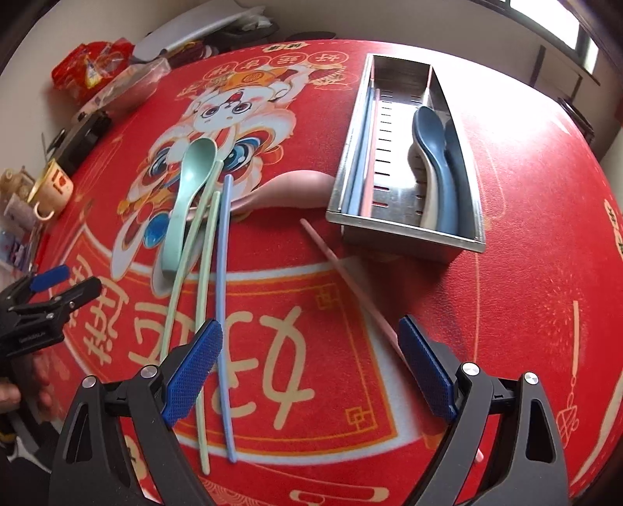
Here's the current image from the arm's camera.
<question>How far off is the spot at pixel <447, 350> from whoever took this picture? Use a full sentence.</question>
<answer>In camera coordinates, the spot at pixel <447, 350> has a depth of 7.9 centimetres.</answer>
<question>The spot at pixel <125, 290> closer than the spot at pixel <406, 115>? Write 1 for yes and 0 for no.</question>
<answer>1</answer>
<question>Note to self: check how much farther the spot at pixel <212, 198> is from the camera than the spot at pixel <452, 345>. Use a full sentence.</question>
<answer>Measured from the camera, the spot at pixel <212, 198> sits behind the spot at pixel <452, 345> by 5.4 centimetres.</answer>
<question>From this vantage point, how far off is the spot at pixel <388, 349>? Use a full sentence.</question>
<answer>Seen from the camera, the spot at pixel <388, 349> lies at a depth of 13.6 centimetres.</answer>
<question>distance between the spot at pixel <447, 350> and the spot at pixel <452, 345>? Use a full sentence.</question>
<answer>The actual distance between the spot at pixel <447, 350> and the spot at pixel <452, 345> is close to 6.7 centimetres.</answer>
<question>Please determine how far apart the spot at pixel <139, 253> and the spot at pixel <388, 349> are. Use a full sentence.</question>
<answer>In the real scene, the spot at pixel <139, 253> and the spot at pixel <388, 349> are separated by 22.8 centimetres, point to point.</answer>
